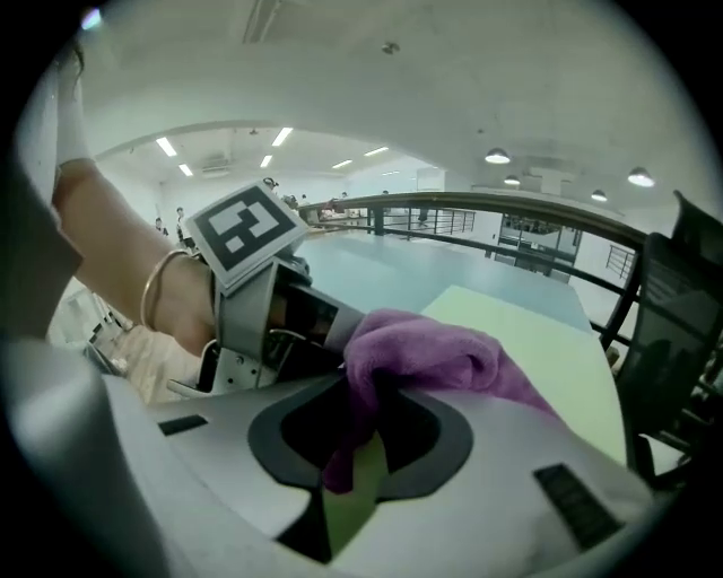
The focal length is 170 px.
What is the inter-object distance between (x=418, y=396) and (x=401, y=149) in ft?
13.682

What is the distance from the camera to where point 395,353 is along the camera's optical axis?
94mm

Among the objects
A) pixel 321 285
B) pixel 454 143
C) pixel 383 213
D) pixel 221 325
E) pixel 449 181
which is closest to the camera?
pixel 221 325

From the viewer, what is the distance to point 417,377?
0.093 m

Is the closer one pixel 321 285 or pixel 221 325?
pixel 221 325

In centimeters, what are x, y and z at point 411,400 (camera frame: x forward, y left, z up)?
(6.9, -2.3, -5.4)

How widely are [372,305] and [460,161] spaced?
18.570 feet

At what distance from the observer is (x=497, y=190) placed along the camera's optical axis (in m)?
4.563

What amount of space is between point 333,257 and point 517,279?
2.066 feet

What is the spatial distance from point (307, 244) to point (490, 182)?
6.737 metres

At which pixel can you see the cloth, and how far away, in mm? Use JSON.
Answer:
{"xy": [424, 351], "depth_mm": 94}

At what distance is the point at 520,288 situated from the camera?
36.6 centimetres

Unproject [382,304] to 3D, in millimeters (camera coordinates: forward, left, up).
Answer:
(325, -38, -39)

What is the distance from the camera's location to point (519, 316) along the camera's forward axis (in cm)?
17.6

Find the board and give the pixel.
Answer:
(531, 339)

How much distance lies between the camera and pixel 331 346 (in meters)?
0.108

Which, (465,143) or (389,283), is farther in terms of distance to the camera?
(465,143)

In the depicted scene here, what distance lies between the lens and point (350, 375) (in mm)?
92

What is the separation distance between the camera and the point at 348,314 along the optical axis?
0.110 m
